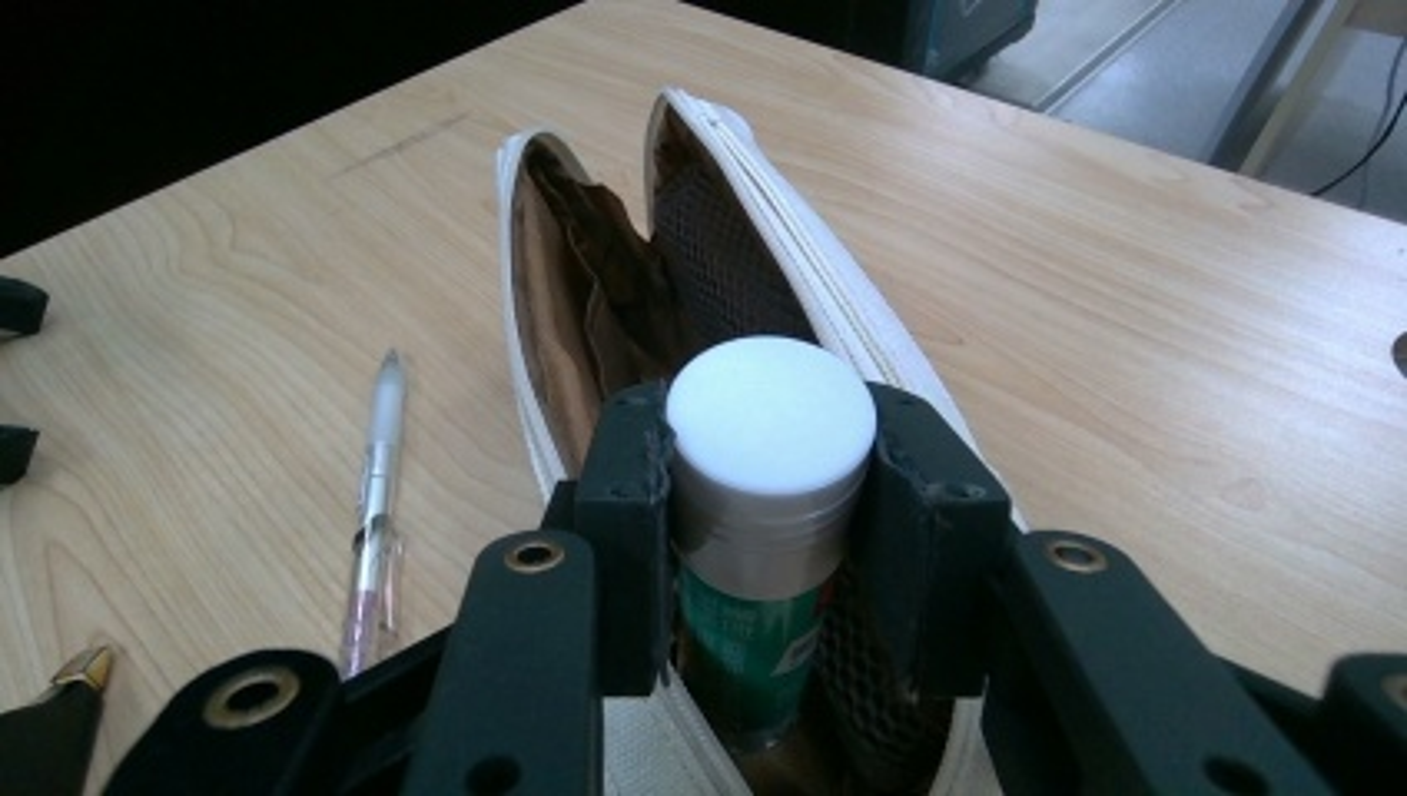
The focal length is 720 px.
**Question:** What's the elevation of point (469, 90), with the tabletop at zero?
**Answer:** Roughly 0 millimeters.

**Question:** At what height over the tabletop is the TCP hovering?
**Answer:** Roughly 117 millimeters.

